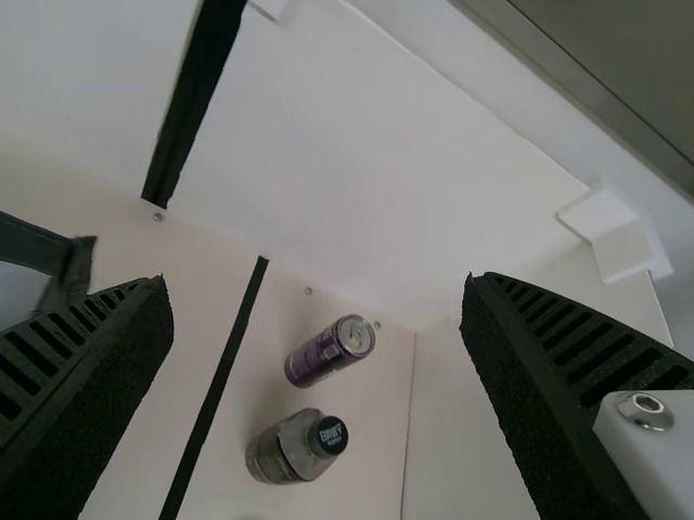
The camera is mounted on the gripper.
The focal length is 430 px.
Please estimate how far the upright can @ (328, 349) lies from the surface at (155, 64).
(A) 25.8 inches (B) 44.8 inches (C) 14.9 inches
C

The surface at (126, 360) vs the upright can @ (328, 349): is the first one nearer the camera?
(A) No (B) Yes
B

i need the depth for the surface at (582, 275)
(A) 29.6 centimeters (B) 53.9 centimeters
B

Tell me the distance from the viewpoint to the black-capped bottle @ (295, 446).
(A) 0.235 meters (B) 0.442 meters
B

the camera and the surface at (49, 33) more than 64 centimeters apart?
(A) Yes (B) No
B

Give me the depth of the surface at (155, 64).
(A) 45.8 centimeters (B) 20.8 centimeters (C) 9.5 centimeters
A

